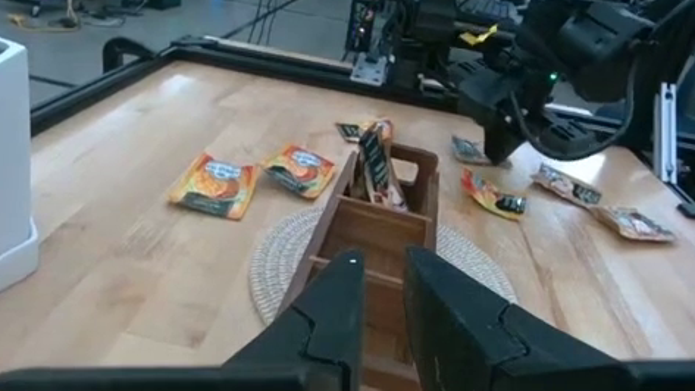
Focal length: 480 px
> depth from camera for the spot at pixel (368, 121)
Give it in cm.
64.4cm
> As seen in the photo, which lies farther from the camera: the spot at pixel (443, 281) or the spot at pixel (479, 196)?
the spot at pixel (479, 196)
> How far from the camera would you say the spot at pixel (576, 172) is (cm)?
61.1cm
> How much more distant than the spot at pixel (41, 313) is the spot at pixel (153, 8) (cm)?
322.0cm
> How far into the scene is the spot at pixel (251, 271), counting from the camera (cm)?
34.9cm
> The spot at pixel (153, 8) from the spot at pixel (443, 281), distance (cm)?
399.5cm
